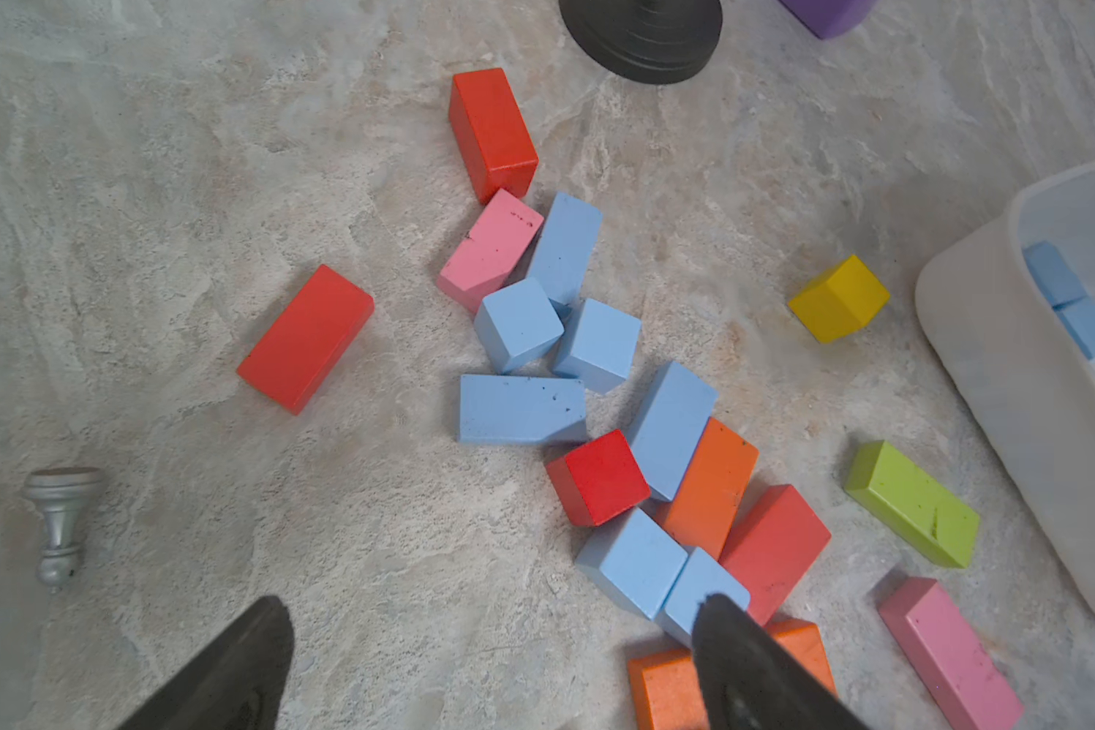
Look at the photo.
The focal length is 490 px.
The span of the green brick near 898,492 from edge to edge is 33 mm.
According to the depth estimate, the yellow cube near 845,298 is 254 mm from the camera.
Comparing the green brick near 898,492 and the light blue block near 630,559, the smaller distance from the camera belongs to the light blue block.
